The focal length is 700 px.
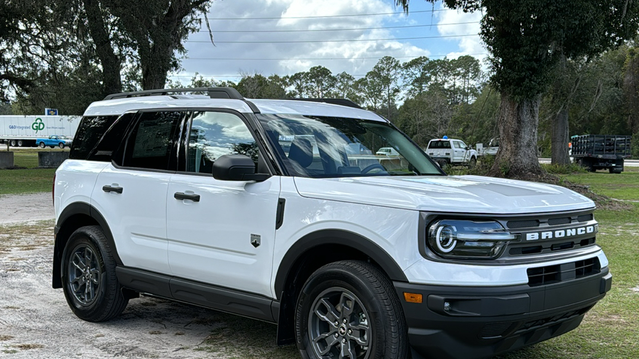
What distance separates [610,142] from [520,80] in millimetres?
24275

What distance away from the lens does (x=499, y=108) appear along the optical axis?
65.1 feet

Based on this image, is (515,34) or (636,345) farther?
(515,34)

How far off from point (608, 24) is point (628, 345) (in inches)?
619

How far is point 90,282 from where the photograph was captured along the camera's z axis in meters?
6.11

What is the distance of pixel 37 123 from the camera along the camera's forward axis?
7692 cm

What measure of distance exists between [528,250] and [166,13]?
21.8m

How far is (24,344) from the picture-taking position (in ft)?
17.7

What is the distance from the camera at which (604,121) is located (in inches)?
2857

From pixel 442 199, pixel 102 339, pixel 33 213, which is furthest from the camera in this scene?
pixel 33 213

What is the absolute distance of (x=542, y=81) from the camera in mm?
17782

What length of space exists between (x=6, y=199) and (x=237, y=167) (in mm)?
15801

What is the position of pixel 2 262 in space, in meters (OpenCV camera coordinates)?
(-4.01, 1.07, 9.00)

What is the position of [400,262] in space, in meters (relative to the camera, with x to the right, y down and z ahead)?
(0.46, 0.47, 3.93)

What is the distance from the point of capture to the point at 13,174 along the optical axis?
29504mm

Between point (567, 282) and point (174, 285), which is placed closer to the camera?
point (567, 282)

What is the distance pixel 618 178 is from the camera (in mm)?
32047

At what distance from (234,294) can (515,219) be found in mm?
2013

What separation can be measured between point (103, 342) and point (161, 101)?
1.99 meters

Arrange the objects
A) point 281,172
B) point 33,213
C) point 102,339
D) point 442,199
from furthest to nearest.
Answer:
point 33,213
point 102,339
point 281,172
point 442,199

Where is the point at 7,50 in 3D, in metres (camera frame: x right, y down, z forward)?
(-15.48, -6.40, 35.76)

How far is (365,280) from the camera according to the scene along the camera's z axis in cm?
403

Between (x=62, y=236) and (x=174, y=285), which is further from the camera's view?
(x=62, y=236)
